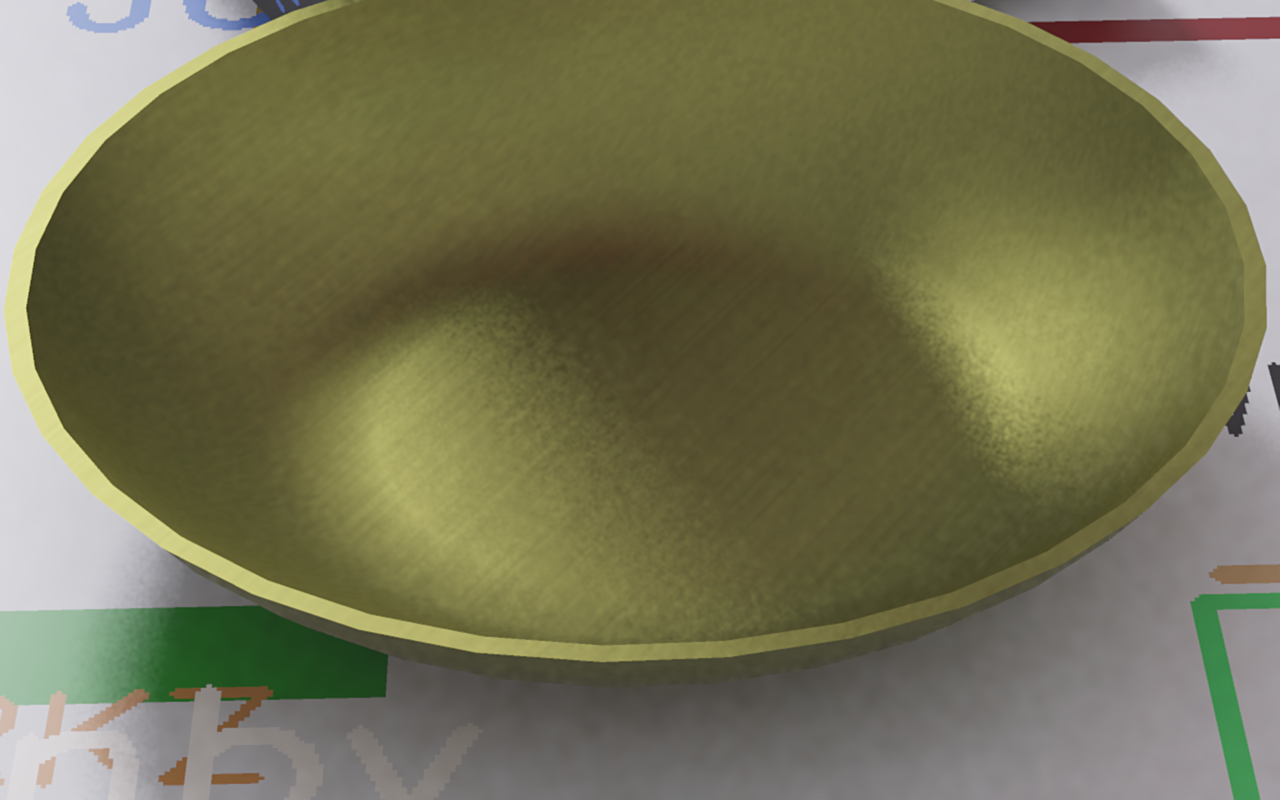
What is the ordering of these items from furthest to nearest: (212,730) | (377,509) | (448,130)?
(448,130), (377,509), (212,730)

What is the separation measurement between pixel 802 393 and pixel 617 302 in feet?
0.117

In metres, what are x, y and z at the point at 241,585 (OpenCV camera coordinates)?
(-0.049, 0.023, 0.444)

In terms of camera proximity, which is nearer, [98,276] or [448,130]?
[98,276]

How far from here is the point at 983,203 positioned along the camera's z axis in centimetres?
54.4

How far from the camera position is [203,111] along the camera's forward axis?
21.33 inches

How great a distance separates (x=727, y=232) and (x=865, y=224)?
0.021 m

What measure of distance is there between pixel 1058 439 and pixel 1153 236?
0.037 meters

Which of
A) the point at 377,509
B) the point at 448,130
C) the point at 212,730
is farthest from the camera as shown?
the point at 448,130

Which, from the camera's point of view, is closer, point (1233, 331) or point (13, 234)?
point (1233, 331)

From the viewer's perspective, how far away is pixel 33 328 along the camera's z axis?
0.490 meters

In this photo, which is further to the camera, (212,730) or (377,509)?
(377,509)

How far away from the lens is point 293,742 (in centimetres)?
46.9

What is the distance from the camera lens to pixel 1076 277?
1.728ft

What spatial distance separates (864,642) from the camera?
1.439ft

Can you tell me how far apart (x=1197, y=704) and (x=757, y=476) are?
72mm

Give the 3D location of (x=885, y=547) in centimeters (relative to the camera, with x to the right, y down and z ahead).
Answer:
(3.3, 2.0, 49.4)

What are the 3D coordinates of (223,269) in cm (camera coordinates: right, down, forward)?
(-6.1, -1.9, 53.3)

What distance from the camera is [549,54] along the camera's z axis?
1.858 ft

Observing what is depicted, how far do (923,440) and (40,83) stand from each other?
0.577 ft

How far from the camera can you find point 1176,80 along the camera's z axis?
0.599 m

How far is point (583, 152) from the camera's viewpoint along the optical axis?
1.845 ft

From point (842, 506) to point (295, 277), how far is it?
9.3cm
